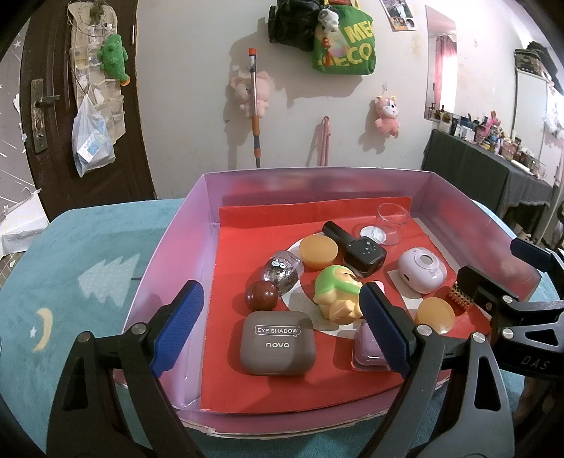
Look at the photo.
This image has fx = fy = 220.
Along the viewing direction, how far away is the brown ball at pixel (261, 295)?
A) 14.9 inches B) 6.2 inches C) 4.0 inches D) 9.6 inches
B

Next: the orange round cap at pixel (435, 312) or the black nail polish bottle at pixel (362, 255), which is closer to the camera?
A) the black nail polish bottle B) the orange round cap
B

